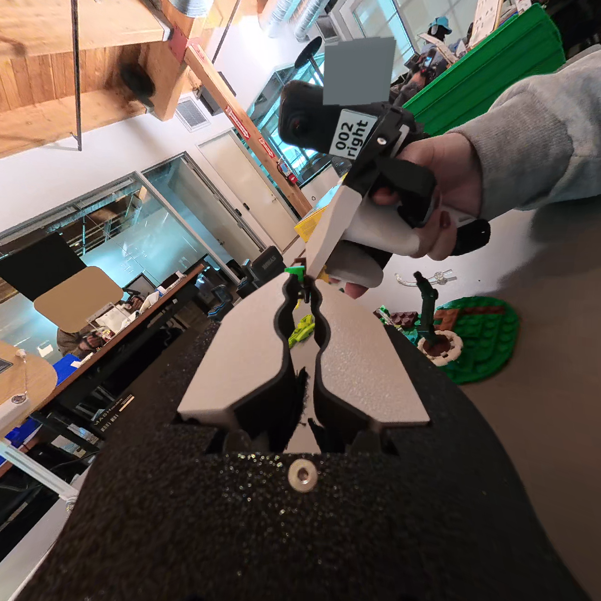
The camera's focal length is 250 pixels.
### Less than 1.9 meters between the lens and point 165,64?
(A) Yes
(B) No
(B) No

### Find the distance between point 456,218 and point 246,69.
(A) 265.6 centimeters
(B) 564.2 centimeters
(B) 564.2 centimeters

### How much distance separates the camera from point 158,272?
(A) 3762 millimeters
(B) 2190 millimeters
(A) 3762 millimeters

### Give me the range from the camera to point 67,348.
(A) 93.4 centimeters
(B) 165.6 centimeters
(B) 165.6 centimeters

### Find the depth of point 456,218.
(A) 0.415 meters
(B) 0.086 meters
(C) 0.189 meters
(C) 0.189 meters

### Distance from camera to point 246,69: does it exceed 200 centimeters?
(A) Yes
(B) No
(A) Yes

